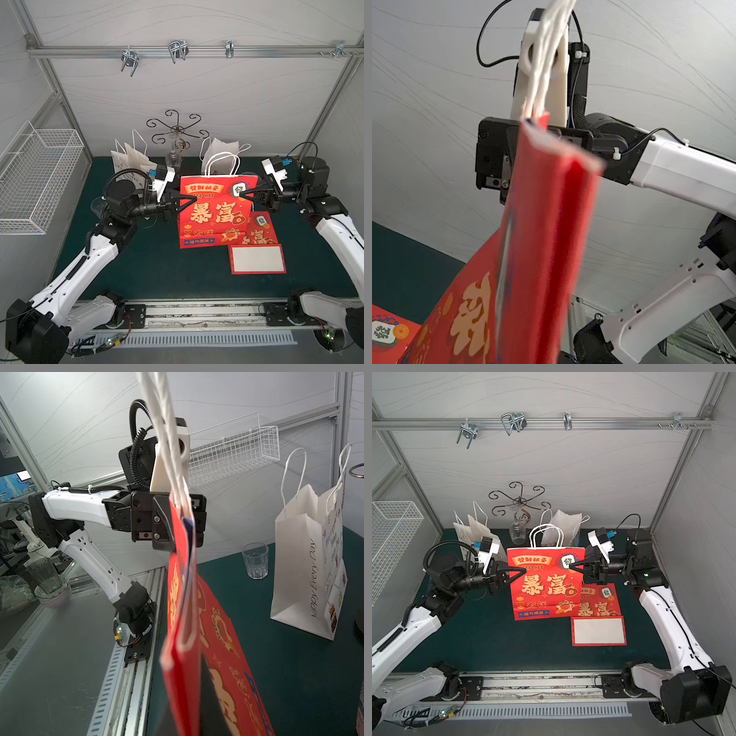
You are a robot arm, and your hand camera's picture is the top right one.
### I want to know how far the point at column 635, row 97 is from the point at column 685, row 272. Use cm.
36.0cm

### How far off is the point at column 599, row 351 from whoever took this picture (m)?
0.481m

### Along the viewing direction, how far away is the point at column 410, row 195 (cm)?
73.5cm

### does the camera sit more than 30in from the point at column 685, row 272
Nope

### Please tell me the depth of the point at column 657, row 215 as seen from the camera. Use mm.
772mm

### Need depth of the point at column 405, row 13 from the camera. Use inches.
25.3in

